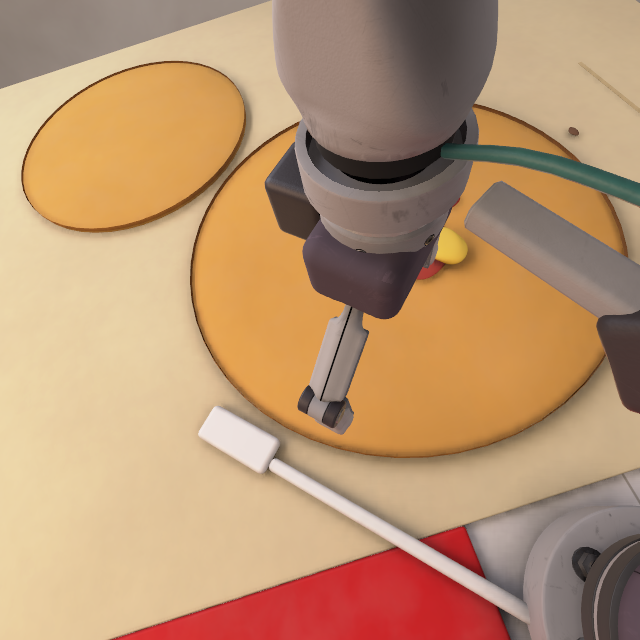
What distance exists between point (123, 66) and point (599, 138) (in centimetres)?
86.1

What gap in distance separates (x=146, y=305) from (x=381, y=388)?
334 millimetres

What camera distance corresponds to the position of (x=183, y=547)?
1.296 ft

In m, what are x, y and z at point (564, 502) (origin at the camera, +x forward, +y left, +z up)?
(0.371, -0.232, -0.173)

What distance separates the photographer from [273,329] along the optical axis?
1.532 ft

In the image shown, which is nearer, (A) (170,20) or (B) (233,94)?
(B) (233,94)

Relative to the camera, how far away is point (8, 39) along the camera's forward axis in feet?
5.036

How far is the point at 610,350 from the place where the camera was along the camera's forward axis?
81 mm

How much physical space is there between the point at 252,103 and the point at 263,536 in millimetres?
663

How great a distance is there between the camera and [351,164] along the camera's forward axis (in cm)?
8.9

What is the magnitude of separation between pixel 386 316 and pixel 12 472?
0.532m

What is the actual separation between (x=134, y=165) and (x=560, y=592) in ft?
2.449

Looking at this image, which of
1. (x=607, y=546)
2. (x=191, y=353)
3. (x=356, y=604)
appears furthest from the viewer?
(x=191, y=353)

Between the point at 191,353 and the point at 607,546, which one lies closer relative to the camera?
the point at 607,546

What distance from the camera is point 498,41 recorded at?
0.659 metres

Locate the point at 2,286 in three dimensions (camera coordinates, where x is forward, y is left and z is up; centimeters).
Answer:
(58.0, 47.2, 5.0)

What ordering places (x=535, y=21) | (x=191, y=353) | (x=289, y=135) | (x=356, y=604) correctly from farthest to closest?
(x=535, y=21) → (x=289, y=135) → (x=191, y=353) → (x=356, y=604)

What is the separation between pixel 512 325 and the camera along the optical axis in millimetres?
428

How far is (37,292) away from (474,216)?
652 millimetres

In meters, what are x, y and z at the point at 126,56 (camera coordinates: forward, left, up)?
(0.802, 0.397, 0.541)

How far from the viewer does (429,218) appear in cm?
9.7

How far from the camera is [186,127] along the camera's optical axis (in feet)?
2.149

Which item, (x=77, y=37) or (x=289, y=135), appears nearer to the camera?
(x=289, y=135)
